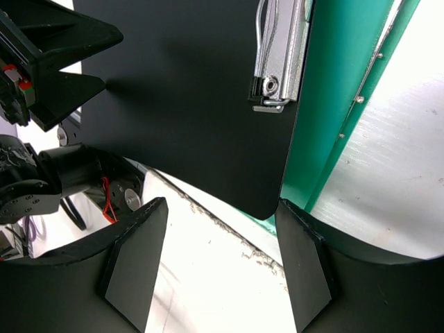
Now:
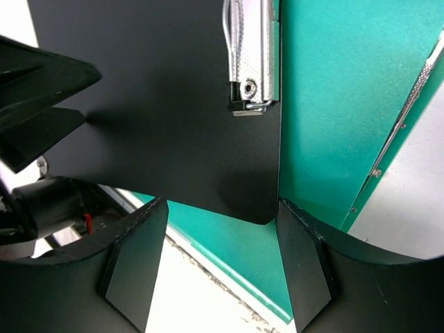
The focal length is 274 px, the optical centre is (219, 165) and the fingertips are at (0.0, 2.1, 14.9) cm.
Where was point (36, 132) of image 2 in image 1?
[64, 94]
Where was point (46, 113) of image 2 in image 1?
[72, 78]
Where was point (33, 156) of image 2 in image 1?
[61, 115]
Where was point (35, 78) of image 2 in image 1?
[70, 33]
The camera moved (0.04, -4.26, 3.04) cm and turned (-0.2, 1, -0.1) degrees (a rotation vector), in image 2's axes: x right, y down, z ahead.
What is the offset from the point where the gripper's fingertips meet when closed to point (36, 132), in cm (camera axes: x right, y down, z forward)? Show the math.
Match in image 1: (64, 94)
Lens distortion: small
Without the rotation = (64, 94) rotated by (0.2, -1, 0.1) degrees = (58, 92)
Shift in y = 92 - 132 = -40 px
Pixels from centre = 92 - 165 = -73 px
Depth = (focal length * move down - pixels from centre * move ahead) / shift = (274 * (-4.26) - (-73) * 3.04) / (-40) = (-1167.24 - (-221.92)) / (-40) = -945.32 / (-40) = 23.6 cm
Right of the camera ≈ -15.9 cm
Down from the camera ≈ -2.9 cm
From the fingertips = (right, down, depth) - fingertips = (-15.9, -2.9, 23.6) - (0.0, 2.1, 14.9) = (-15.9, -5.0, 8.7) cm
Between the fingers? no
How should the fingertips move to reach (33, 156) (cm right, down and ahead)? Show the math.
Match in image 1: (61, 115)
Lens distortion: small
Without the rotation = (61, 115) rotated by (0.2, -1, 0.1) degrees = (55, 113)
Shift in y = 113 - 156 = -43 px
Pixels from centre = 113 - 165 = -52 px
Depth = (focal length * move down - pixels from centre * move ahead) / shift = (274 * (-4.26) - (-52) * 3.04) / (-43) = (-1167.24 - (-158.08)) / (-43) = -1009.16 / (-43) = 23.5 cm
Right of the camera ≈ -16.2 cm
Down from the camera ≈ -0.8 cm
From the fingertips = (right, down, depth) - fingertips = (-16.2, -0.8, 23.5) - (0.0, 2.1, 14.9) = (-16.2, -2.9, 8.6) cm
Between the fingers? no
